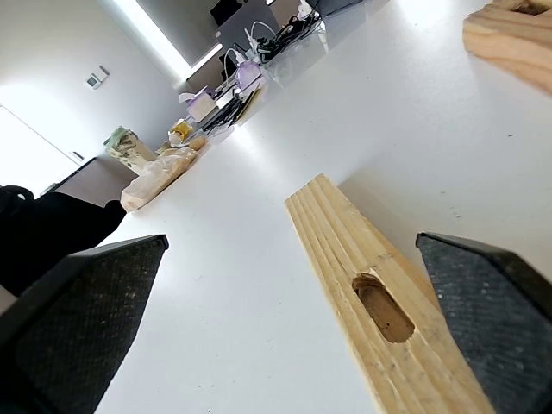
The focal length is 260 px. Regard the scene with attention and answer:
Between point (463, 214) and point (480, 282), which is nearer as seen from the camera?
point (480, 282)

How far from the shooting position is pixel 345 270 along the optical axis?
0.368 ft

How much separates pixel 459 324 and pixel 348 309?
3.6 cm

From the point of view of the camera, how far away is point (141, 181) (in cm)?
55.2

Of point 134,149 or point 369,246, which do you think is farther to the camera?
point 134,149

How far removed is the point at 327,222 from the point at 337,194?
0.021 metres

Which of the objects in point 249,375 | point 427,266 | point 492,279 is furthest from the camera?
point 249,375

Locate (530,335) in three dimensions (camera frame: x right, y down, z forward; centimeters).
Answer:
(4.9, 2.2, 5.1)

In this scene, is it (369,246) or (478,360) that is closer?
(478,360)

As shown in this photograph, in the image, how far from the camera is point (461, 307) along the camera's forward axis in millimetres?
69

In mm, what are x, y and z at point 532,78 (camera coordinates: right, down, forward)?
(131, -76, 134)

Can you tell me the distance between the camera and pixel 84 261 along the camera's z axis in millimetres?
63

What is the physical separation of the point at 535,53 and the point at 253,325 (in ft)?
0.667

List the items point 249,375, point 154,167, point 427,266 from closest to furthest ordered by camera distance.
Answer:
point 427,266 → point 249,375 → point 154,167

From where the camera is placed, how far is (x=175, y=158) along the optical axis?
1.806ft

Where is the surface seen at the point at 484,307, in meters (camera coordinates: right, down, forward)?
(0.049, 0.020, 0.063)

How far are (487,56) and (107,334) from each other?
0.247 m

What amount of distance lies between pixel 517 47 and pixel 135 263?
21.5 centimetres

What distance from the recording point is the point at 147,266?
0.086 metres

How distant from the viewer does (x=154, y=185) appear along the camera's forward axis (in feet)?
1.747

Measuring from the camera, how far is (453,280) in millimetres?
72

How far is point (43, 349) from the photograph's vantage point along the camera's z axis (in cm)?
4.9

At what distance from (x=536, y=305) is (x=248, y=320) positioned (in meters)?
0.122
